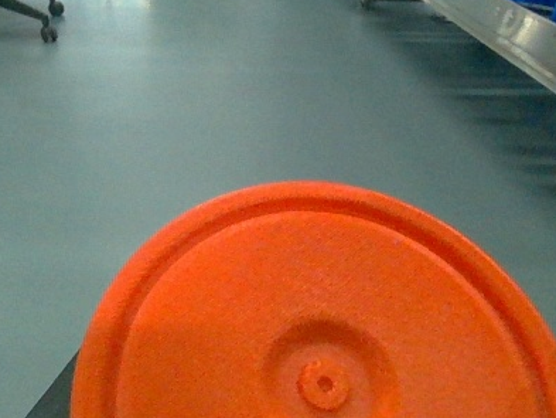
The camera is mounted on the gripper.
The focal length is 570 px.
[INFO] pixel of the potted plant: Can't see any potted plant
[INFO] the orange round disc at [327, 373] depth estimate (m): 0.067
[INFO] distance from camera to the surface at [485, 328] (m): 0.069
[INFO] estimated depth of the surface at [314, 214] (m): 0.068
